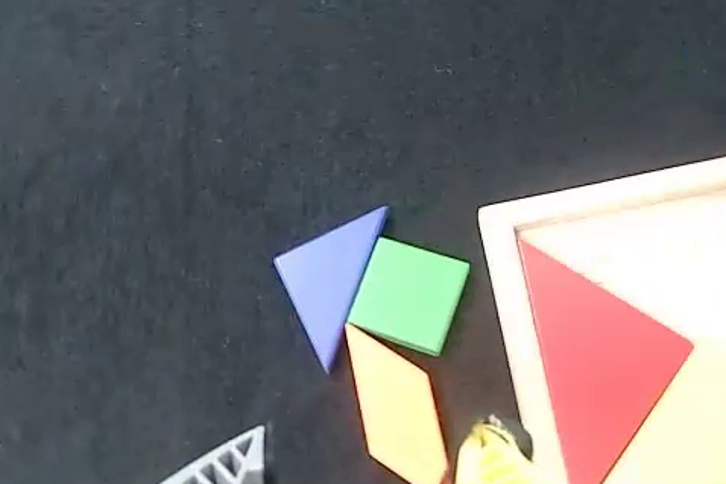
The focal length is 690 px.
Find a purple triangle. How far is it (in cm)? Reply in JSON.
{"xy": [333, 275], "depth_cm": 25.3}
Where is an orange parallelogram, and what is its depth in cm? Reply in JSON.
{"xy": [397, 410], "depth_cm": 23.7}
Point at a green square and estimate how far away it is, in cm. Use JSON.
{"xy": [410, 295], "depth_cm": 24.5}
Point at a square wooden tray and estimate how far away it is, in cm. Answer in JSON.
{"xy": [500, 275], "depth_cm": 24.5}
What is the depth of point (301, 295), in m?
0.253
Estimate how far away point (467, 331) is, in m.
0.244
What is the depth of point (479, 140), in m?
0.262
